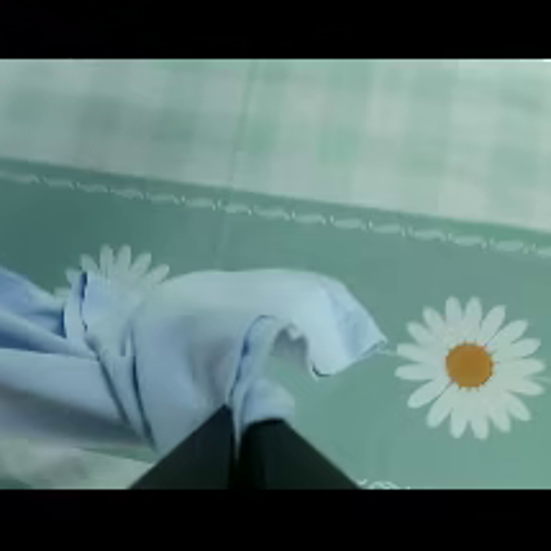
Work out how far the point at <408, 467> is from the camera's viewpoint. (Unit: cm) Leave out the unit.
49.4
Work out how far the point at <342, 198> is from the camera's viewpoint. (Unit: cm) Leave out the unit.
56.2
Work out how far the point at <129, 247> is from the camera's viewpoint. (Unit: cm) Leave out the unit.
55.1
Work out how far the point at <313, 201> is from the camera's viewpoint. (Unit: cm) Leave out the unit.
56.2
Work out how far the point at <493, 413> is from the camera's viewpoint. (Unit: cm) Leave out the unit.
50.3
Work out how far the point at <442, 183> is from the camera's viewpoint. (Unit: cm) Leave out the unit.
56.2
